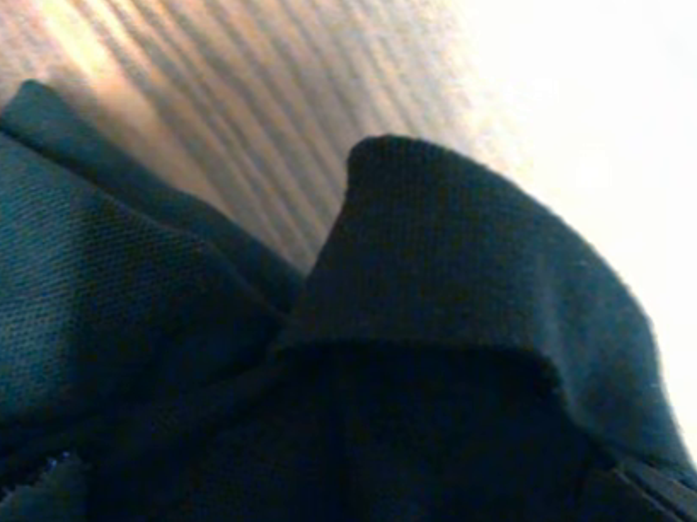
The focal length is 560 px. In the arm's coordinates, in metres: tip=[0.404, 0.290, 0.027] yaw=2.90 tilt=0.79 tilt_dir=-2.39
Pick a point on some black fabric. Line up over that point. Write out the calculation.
Black fabric: at (79, 326)
Going straight down, the gripper lands at: (229, 446)
Gap right in the image ≈ -0.037 m
Gap up in the image ≈ 0.025 m
Image right, in the arm's axes = (cos(yaw), sin(yaw)) = (cos(2.90), sin(2.90)) = (-0.971, 0.239)
Image up, in the arm's axes = (-sin(yaw), cos(yaw)) = (-0.239, -0.971)
Move = gap right × image right + gap up × image up = -0.037 × (-0.971, 0.239) + 0.025 × (-0.239, -0.971) = (0.030, -0.033) m
New position = tip + move = (0.404, 0.290) + (0.030, -0.033) = (0.434, 0.257) m
Distance to move = √(0.030² + (-0.033)²) = 0.045 m
Lined up before the move (within 0.02 m)? 0.045 ≥ 0.02, so no
